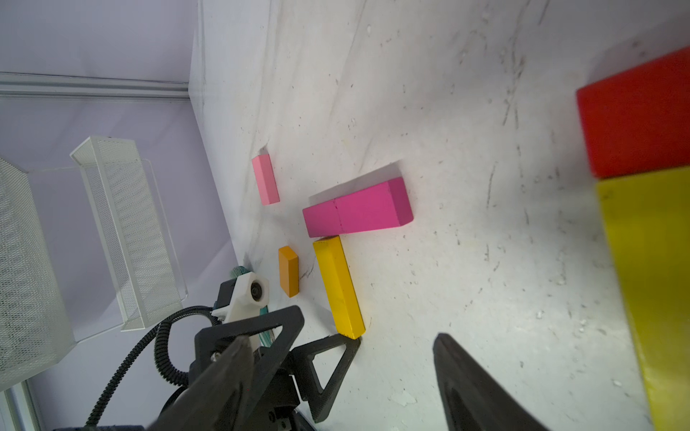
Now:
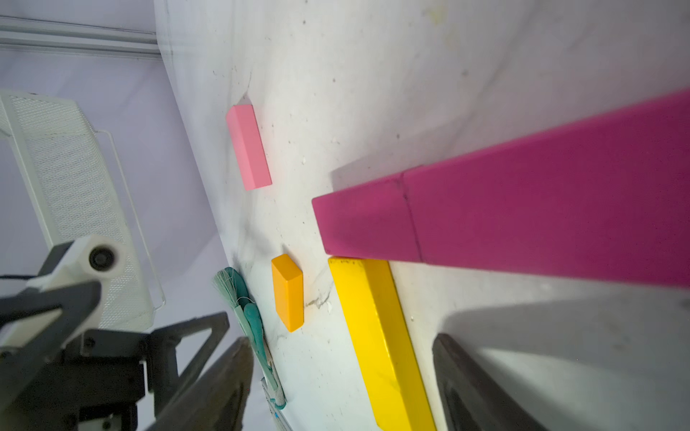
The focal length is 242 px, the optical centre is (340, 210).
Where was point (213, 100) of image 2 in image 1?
[238, 144]
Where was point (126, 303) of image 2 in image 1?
[164, 290]
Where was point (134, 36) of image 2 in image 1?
[169, 86]
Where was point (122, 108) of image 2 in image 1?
[158, 140]
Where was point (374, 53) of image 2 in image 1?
[327, 149]
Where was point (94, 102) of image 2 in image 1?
[138, 136]
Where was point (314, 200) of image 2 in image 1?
[303, 210]
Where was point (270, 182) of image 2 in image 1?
[278, 200]
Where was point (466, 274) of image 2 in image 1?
[363, 239]
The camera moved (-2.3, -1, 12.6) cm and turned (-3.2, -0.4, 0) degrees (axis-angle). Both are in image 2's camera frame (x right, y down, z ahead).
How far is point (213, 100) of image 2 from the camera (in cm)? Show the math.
Same point in image 1: (238, 144)
Lens distortion: small, but non-square pixels can throw off triangulation
Estimated depth ≈ 27.9 cm
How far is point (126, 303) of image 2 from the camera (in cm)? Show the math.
Same point in image 1: (164, 290)
Lens distortion: small
Without the rotation = (164, 290) rotated by (3.2, 0.4, 0) degrees = (169, 275)
Disparity in x = 169 - 126 = 43 px
Pixels from centre = 169 - 340 = -171 px
Depth = (focal length * move right - pixels from centre * move ahead) / disparity = (242 * (-2.3) - (-171) * 12.6) / 43 = (-556.6 - (-2154.6)) / 43 = 1598 / 43 = 37.2 cm
